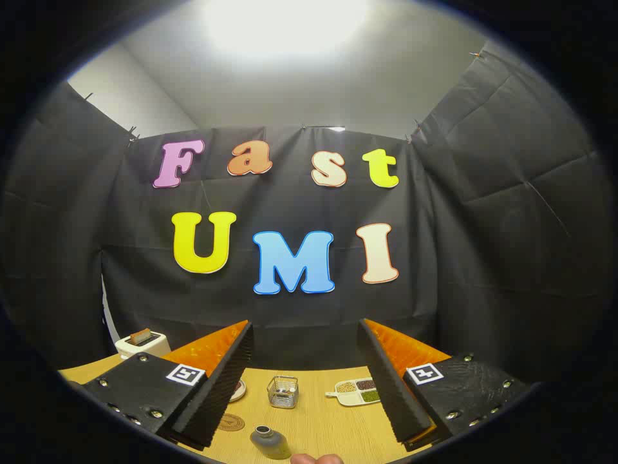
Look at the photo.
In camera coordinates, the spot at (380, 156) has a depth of 103 centimetres.
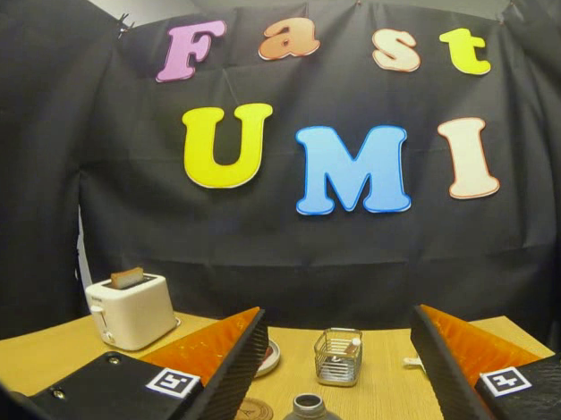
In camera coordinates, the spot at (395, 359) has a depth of 48 centimetres.
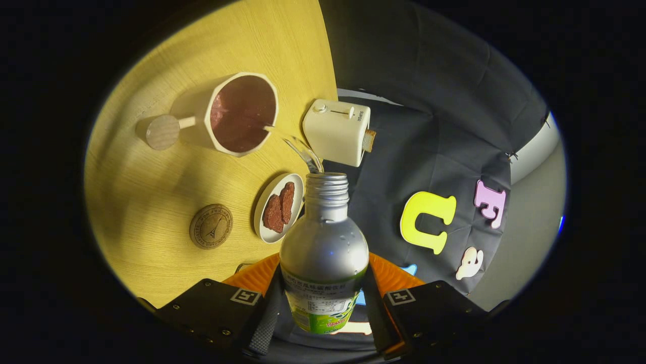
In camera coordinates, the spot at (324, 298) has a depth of 9 centimetres.
